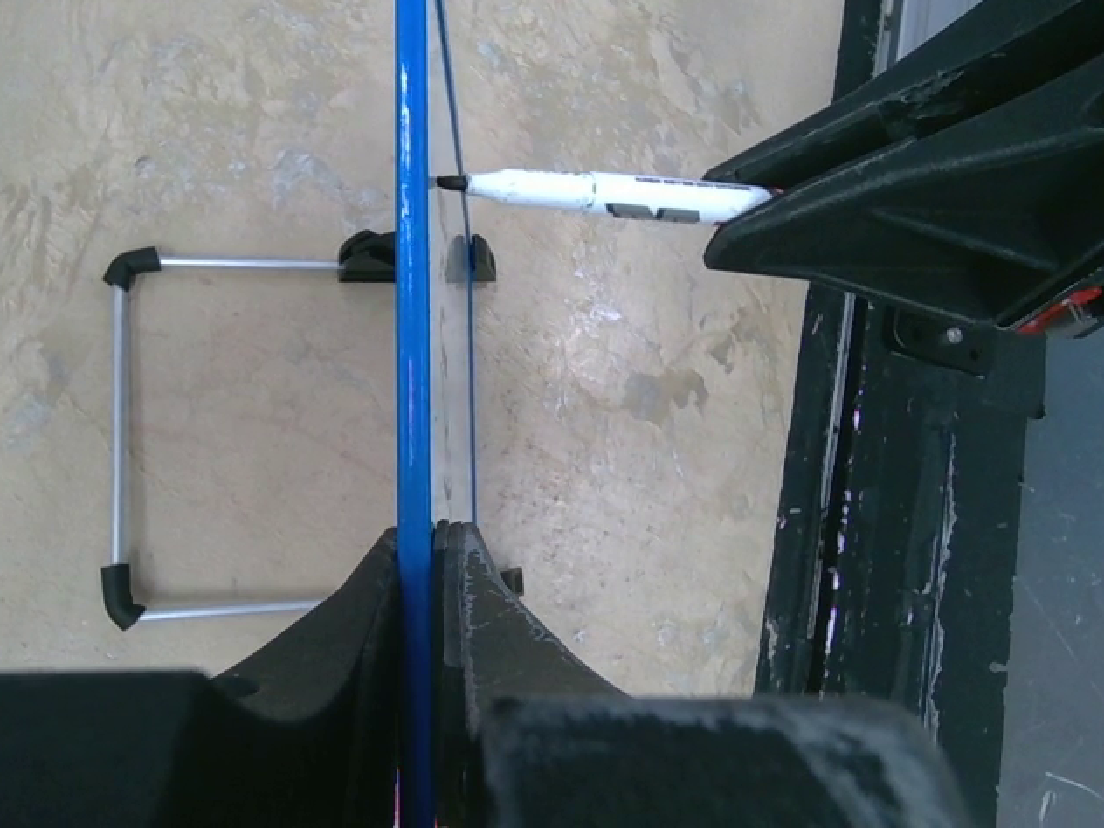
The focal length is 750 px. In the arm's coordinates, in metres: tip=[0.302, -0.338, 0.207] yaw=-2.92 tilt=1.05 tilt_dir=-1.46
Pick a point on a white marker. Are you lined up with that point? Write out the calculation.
White marker: pixel (634, 198)
Spot straight below the gripper: (364, 553)
Error right in the image ≈ 0.048 m
Error up in the image ≈ 0.080 m
Image right, in the arm's axes = (cos(yaw), sin(yaw)) = (cos(-2.92), sin(-2.92)) = (-0.976, -0.220)
Image up, in the arm's axes = (-sin(yaw), cos(yaw)) = (0.220, -0.976)
Move = error right * image right + error up * image up = 0.048 * (-0.976, -0.220) + 0.080 * (0.220, -0.976) = (-0.029, -0.089) m
Goal = tip + move = (0.302, -0.338) + (-0.029, -0.089) = (0.273, -0.427) m
Distance to move = sqrt((-0.029)^2 + (-0.089)^2) = 0.094 m
Lined up (within 0.02 m)? 0.094 >= 0.02, so no
